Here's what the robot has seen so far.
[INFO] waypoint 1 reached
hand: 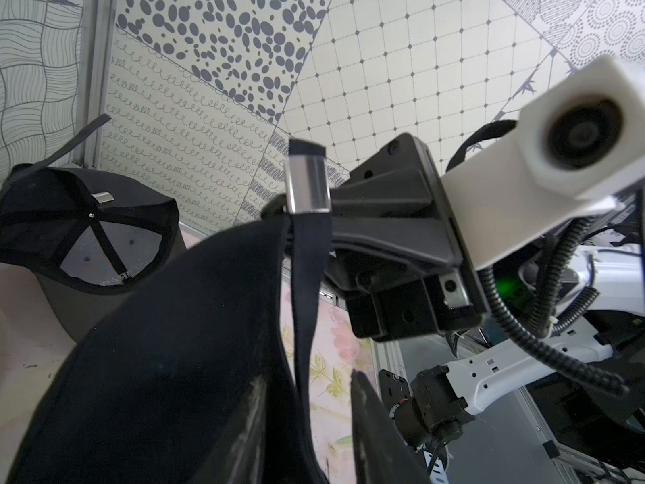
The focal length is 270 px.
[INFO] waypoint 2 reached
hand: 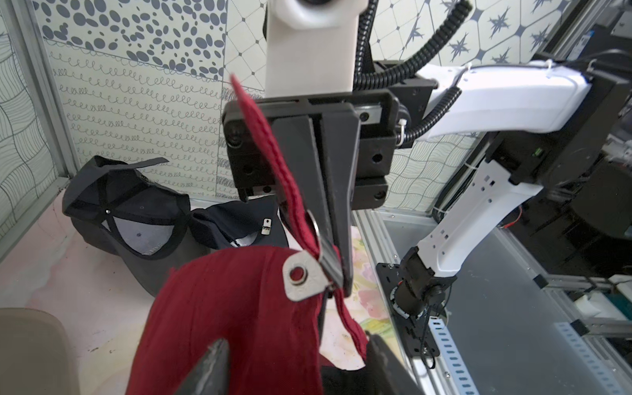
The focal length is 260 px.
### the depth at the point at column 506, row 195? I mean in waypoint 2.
~0.381m

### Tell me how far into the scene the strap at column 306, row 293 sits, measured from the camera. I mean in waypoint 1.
~0.094m

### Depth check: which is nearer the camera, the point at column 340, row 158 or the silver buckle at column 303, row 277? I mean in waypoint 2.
The silver buckle at column 303, row 277

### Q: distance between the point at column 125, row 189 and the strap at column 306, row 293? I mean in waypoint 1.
~0.420m

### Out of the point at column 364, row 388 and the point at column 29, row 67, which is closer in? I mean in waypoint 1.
The point at column 364, row 388

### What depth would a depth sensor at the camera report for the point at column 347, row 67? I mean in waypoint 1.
~0.481m

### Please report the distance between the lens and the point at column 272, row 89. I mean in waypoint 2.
~0.147m

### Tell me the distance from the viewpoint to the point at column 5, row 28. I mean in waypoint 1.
~0.328m

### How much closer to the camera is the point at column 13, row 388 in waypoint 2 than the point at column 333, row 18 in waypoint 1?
0.168m

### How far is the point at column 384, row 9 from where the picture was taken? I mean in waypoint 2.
~0.511m

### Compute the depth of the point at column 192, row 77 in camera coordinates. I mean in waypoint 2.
~0.530m

